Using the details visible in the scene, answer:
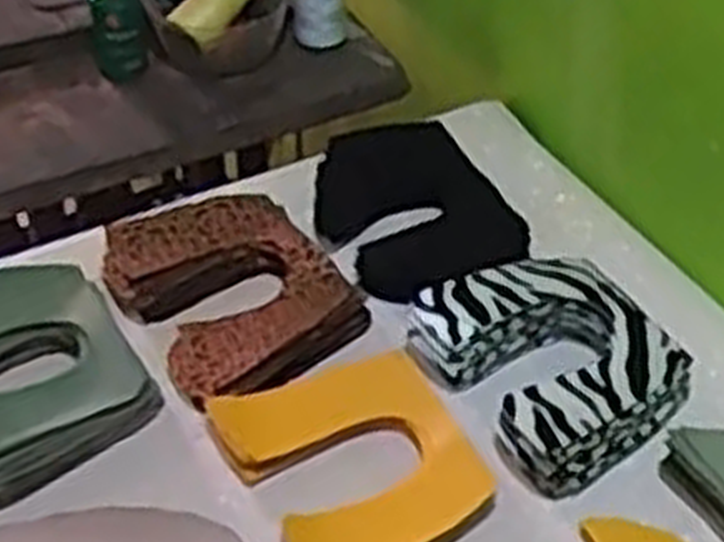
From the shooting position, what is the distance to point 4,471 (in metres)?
0.774

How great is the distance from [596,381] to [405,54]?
1.704 feet

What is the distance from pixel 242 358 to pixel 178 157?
11.69 inches

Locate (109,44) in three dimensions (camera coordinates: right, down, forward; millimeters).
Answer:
(-215, -194, 1122)

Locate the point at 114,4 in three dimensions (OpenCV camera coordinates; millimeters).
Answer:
(-212, -230, 1131)

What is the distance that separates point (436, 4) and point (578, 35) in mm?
213

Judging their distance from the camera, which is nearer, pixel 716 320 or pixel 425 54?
pixel 716 320

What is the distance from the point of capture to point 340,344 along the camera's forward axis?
2.896 ft

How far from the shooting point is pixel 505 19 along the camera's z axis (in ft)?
3.532

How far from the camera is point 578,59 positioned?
100.0cm

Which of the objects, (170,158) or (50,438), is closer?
(50,438)

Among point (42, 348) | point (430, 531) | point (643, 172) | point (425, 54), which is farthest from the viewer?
point (425, 54)

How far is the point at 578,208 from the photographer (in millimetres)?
991

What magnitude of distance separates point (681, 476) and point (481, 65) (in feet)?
1.500

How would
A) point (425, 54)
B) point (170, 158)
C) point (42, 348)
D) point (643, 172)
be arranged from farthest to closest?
1. point (425, 54)
2. point (170, 158)
3. point (643, 172)
4. point (42, 348)

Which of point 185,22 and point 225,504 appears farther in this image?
point 185,22

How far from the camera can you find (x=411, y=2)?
1201 millimetres

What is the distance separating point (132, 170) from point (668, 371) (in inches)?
19.23

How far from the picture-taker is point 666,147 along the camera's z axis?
91.6 cm

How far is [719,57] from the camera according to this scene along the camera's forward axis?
2.709 ft

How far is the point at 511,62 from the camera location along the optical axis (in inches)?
42.45

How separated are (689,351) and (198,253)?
34.3 cm

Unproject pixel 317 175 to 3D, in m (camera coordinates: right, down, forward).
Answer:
(-0.034, -0.073, 0.995)
